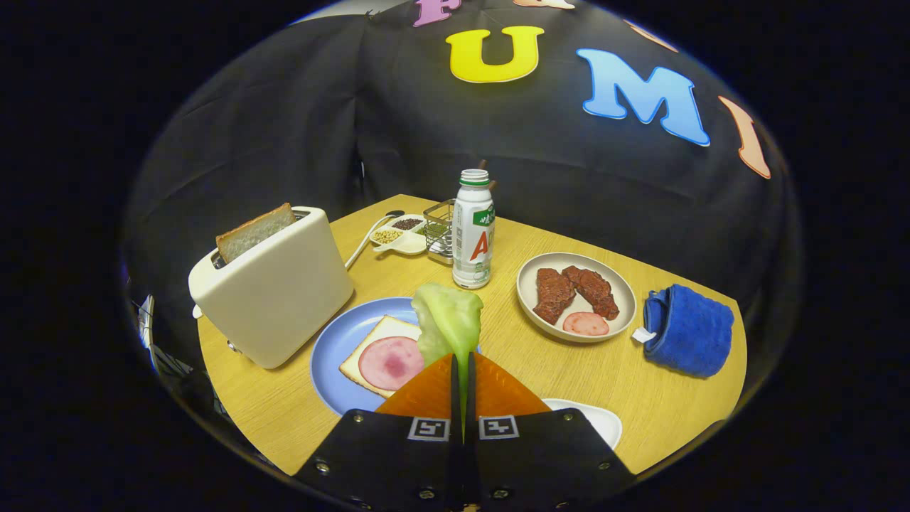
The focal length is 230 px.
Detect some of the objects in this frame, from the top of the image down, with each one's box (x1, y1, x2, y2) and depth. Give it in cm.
1. white bottle: [451, 169, 495, 289]; 30.9 cm
2. metal wire basket: [423, 198, 455, 265]; 45.0 cm
3. white divided dish: [370, 214, 427, 255]; 49.7 cm
4. white plate: [517, 252, 637, 343]; 30.4 cm
5. brown fried chicken piece: [562, 266, 619, 320]; 34.3 cm
6. brown fried chicken piece: [533, 268, 576, 325]; 33.1 cm
7. blue plate: [310, 297, 418, 416]; 25.5 cm
8. ham slice: [563, 312, 609, 336]; 28.2 cm
9. white bread slice: [339, 315, 421, 398]; 27.1 cm
10. ham slice: [358, 336, 424, 391]; 22.0 cm

